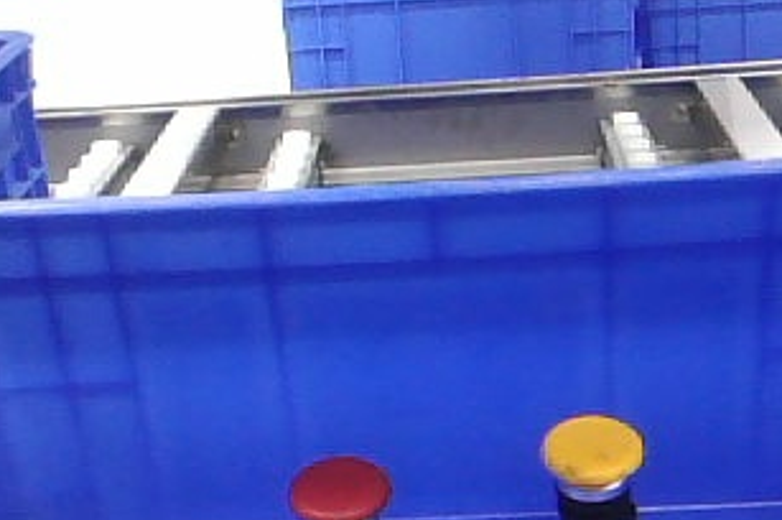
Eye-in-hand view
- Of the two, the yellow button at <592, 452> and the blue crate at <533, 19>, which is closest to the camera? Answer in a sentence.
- The yellow button sits closer.
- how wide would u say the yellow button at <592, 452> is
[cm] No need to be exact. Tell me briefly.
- Something like 4 centimetres.
